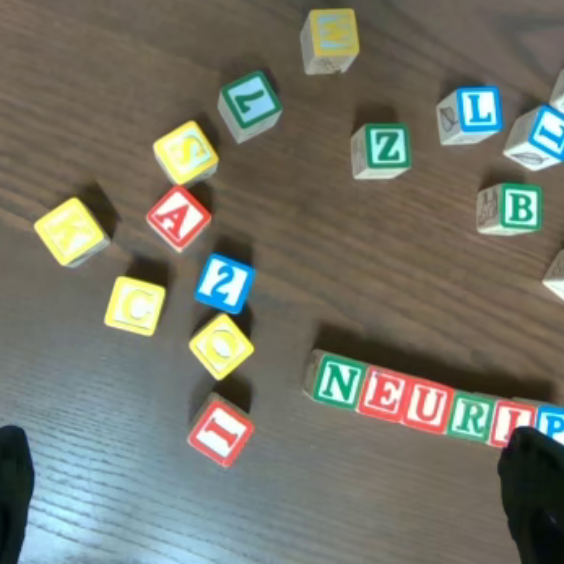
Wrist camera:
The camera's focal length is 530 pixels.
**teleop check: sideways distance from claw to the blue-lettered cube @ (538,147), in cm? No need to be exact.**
right 19 cm

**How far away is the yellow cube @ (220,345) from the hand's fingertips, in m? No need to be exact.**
0.23 m

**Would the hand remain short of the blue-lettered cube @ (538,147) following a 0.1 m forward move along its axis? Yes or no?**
yes

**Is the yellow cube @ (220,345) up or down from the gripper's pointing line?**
down

